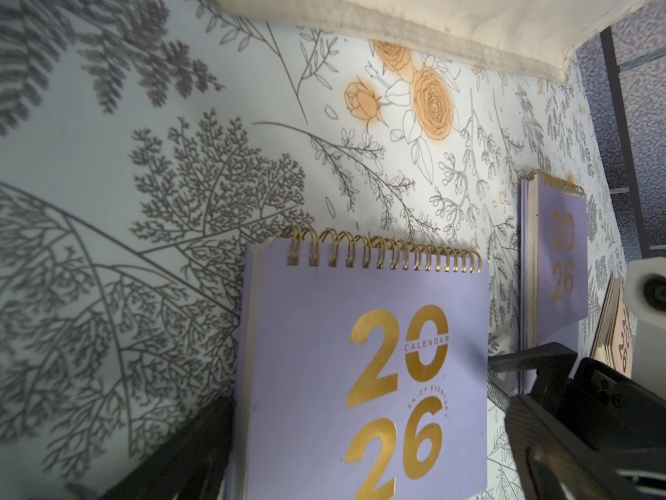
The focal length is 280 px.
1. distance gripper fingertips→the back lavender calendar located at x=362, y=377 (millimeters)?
I estimate 18 mm.
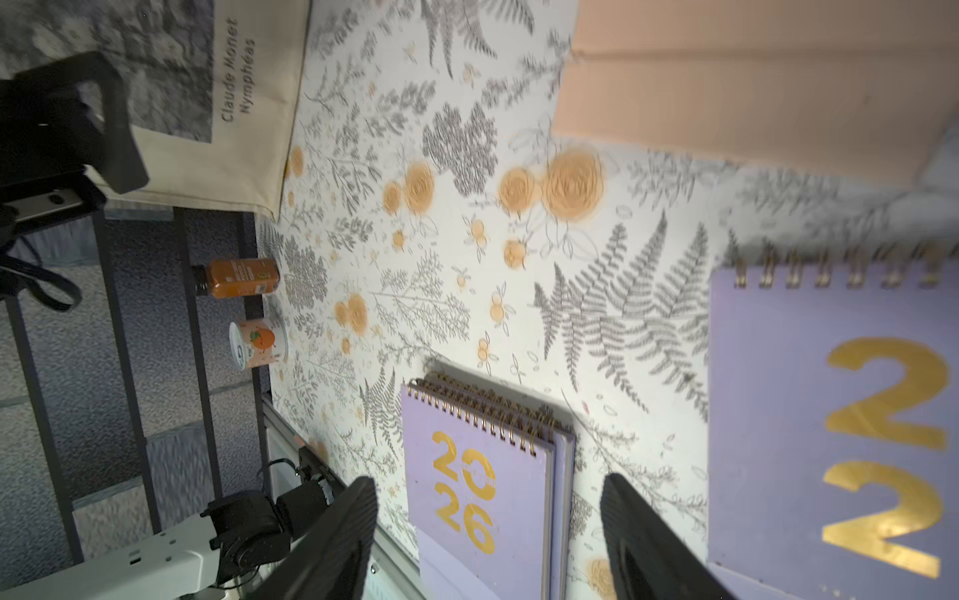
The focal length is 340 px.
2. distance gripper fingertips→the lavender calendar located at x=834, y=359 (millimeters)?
I estimate 141 mm.
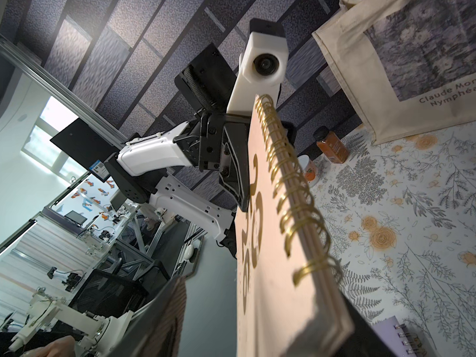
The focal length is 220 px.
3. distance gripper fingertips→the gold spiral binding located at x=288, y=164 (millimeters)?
I estimate 52 mm.
